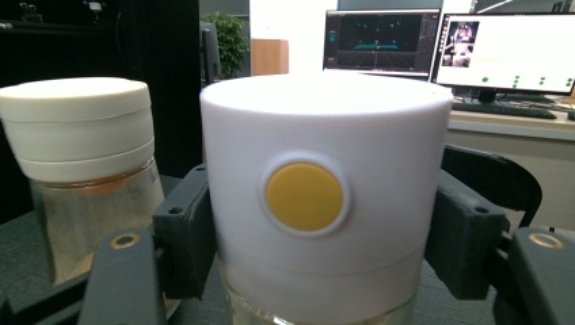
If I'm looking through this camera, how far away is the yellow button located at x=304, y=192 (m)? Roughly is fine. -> 0.06
